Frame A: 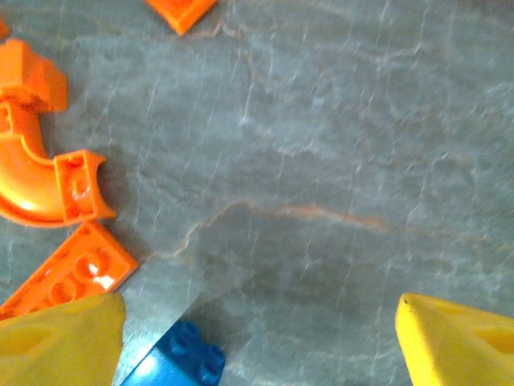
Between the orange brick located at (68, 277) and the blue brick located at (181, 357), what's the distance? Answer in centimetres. 6.6
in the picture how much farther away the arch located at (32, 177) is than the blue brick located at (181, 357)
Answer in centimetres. 2.5
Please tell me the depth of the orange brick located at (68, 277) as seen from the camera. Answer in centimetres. 14.5
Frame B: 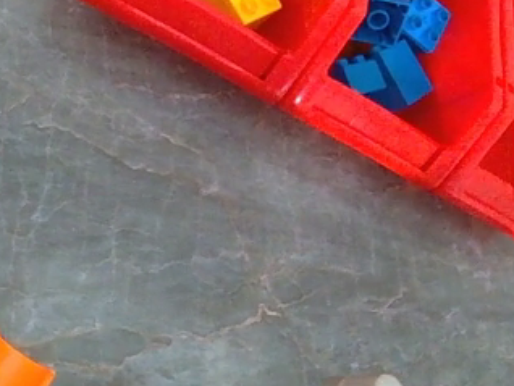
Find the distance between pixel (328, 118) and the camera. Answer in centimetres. 35.2
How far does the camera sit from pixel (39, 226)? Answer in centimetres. 27.9
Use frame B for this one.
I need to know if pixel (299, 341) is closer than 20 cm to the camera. No
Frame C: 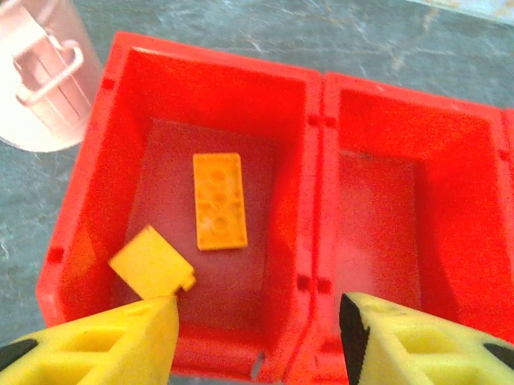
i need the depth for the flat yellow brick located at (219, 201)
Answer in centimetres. 20.7
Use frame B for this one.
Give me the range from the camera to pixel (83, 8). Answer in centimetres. 31.7
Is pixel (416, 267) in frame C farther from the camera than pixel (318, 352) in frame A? Yes
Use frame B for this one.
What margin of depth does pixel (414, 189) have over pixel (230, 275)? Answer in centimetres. 10.1
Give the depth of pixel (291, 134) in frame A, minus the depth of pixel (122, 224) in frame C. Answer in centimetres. -4.3
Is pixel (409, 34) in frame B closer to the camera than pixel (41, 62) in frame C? No
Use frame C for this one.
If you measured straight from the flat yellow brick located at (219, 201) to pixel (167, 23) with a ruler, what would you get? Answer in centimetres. 17.7
